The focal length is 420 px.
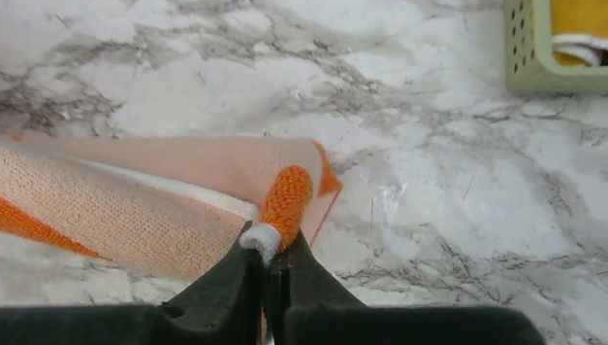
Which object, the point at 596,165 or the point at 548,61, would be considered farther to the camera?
the point at 596,165

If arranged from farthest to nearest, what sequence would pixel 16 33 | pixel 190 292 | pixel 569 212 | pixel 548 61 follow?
pixel 16 33
pixel 569 212
pixel 548 61
pixel 190 292

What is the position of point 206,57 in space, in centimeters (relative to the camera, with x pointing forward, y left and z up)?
(37.2, 8.7, 10.2)

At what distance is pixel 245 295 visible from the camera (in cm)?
8.3

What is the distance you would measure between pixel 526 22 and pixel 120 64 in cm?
33.0

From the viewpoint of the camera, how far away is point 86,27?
1.243ft

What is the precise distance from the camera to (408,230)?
355 mm

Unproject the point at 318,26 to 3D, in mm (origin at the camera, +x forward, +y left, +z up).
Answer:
(370, -13, 127)

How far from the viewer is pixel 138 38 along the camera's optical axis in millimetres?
376

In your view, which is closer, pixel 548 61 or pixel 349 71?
pixel 548 61

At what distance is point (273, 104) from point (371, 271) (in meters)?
0.165

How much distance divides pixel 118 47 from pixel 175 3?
0.212 ft

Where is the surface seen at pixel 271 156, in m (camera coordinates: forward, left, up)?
(0.294, 0.023, 0.011)

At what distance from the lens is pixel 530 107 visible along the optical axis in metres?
0.358

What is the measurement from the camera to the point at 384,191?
1.176 ft

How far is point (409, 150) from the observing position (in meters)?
0.360

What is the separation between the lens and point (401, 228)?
356 mm

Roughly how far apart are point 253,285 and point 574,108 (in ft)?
1.203

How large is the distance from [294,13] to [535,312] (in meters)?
0.325

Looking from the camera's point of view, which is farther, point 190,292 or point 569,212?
point 569,212

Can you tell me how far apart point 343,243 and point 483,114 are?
6.34 inches

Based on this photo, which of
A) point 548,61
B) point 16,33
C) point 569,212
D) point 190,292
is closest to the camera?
point 190,292

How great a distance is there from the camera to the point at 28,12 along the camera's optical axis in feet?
1.254
